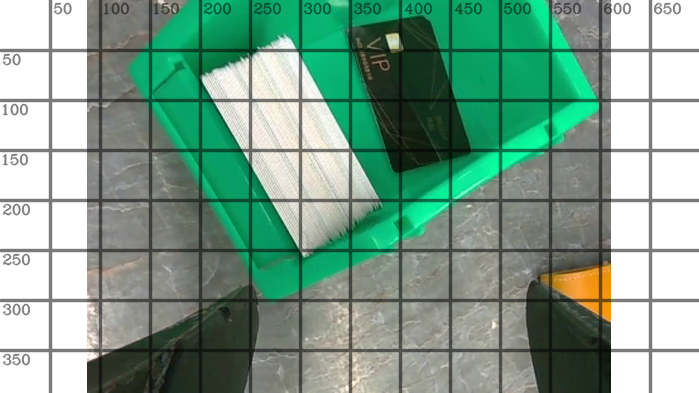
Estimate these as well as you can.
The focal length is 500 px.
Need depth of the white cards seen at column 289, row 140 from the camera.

around 8.3 in

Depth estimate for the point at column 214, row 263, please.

around 9.9 in

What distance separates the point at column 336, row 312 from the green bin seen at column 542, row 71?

around 6.4 in

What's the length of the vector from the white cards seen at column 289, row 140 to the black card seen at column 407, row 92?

around 4.2 in

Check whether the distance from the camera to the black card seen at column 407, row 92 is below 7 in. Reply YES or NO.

NO

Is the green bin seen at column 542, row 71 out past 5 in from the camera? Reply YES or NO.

YES

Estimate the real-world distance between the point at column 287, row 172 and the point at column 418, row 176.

around 4.0 in

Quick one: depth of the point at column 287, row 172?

around 8.2 in

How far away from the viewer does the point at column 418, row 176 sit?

around 11.3 in

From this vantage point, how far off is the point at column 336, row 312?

around 10.4 in

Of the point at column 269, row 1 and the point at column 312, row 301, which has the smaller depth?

the point at column 269, row 1

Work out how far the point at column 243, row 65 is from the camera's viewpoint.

around 8.4 in

